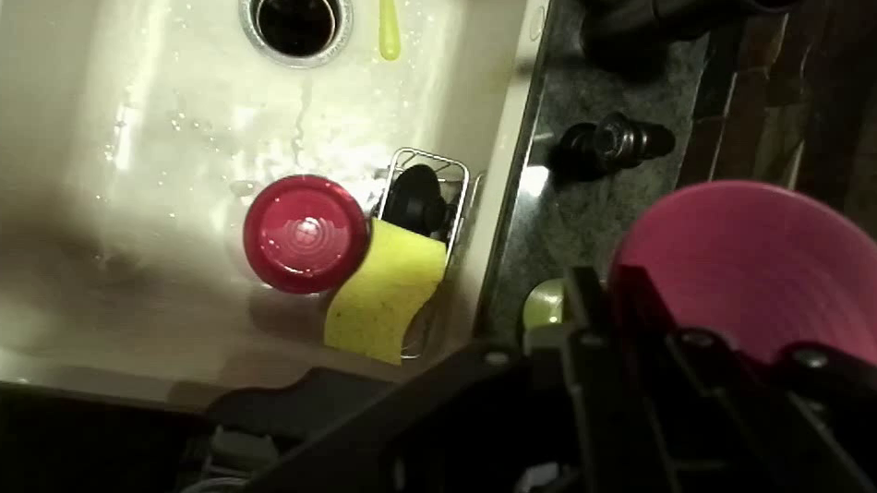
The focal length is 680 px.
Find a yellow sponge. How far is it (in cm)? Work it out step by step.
Pixel: (378, 303)
Edges: (355, 352), (414, 234)
Size in pixels = √((414 - 355)² + (352 - 234)²) = 132 px
Real size ≈ 11.3 cm
Distance from the camera = focal length · real size / size in pixels = 680 · 11.3 / 132 = 58.2 cm
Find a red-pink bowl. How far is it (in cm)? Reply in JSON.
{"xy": [772, 275], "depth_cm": 17.5}
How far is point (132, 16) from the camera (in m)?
0.659
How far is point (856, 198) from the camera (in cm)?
39.6
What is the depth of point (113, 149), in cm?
66.2
